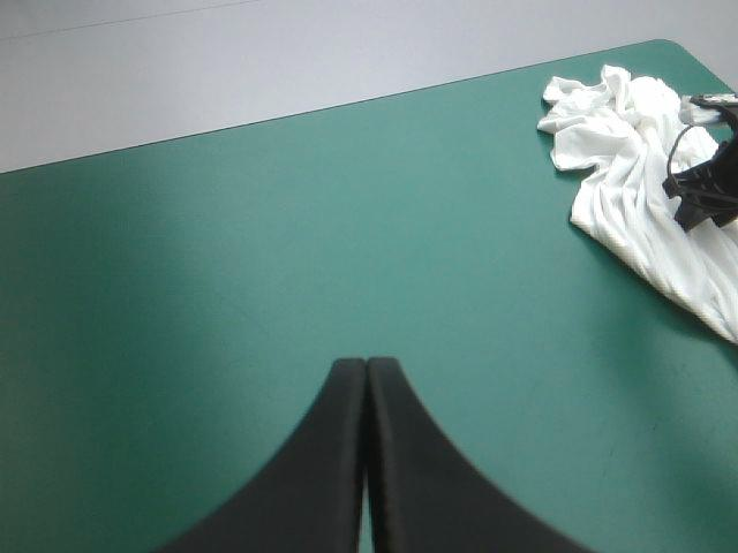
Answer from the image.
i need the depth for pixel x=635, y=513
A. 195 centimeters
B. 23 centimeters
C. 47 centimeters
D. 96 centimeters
C
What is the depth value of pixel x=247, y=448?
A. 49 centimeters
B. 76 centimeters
A
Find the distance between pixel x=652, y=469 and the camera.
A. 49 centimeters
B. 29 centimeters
A
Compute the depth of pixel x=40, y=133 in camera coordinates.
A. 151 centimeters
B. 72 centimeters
B
